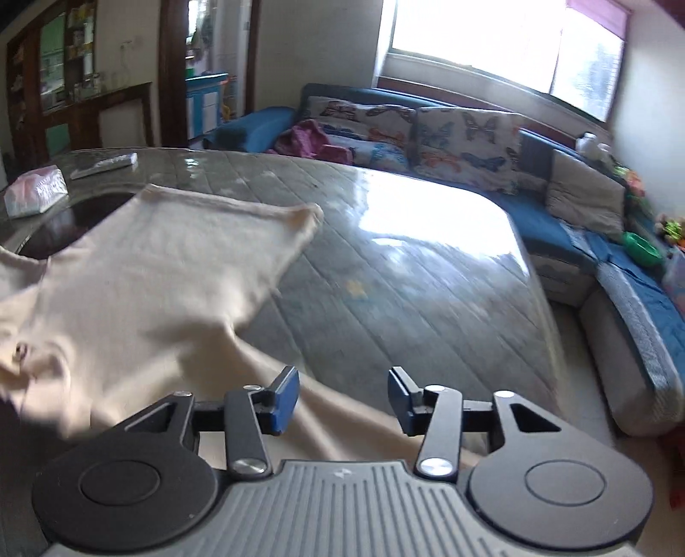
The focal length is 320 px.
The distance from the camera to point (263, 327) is 10 inches.
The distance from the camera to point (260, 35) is 59 inches.
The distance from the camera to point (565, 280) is 50 inches.
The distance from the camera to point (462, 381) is 9 inches.
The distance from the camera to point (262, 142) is 52 inches.
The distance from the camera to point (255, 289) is 11 inches.
